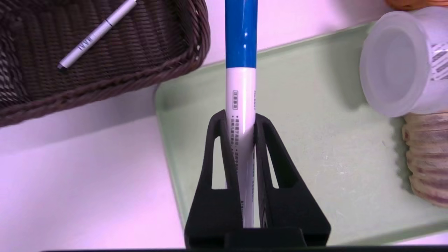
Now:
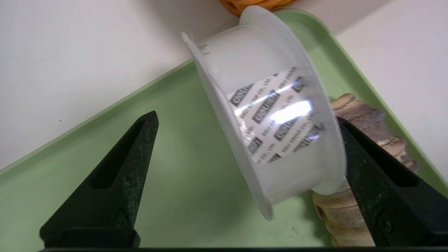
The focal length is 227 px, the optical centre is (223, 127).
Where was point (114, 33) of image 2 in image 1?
out of view
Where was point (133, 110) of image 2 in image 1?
[308, 46]
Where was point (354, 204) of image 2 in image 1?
[437, 129]
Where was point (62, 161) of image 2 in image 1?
[259, 64]
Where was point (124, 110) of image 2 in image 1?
[304, 45]
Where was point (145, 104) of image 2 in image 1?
[316, 45]
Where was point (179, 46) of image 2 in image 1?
[345, 15]
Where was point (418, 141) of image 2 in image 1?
out of view
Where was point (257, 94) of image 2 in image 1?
[438, 48]
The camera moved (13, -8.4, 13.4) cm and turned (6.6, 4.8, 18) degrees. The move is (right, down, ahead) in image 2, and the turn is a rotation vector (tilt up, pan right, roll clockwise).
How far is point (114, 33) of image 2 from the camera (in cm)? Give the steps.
Same point in image 1: out of view, so can't triangulate
Depth by eye ~ 20.3 cm
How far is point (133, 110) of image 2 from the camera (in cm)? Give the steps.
Same point in image 1: (308, 46)
Lens distortion: small
Corrected for the turn = (308, 46) rotated by (-6.6, -4.8, -18) degrees = (261, 58)
Shift in x = 261 - 133 = 128 px
Pixels from centre = 261 - 223 = 38 px
Depth = (focal length * move right - pixels from centre * move ahead) / shift = (227 * 13 - 38 * 13.4) / 128 = (2951 - 509.2) / 128 = 2441.8 / 128 = 19.1 cm
